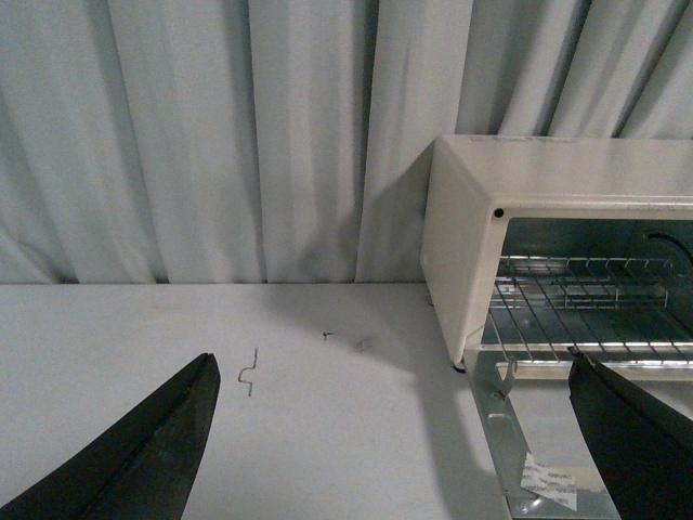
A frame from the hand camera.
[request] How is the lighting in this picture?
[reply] The light is fairly dim but directional, casting a clear shadow on the surface and the curtain.
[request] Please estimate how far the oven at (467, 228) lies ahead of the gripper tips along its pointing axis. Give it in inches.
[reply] about 10.4in
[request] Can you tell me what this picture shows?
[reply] A white toaster oven with its door open and a wire rack inside sits on a white surface in front of a pale grey curtain, with two dark gripper fingers at the lower edges.
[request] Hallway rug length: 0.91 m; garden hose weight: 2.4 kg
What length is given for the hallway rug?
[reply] 0.91 m
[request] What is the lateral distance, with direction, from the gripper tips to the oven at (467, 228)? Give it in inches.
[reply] 3.8in to the right
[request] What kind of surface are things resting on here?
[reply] A plain white tabletop
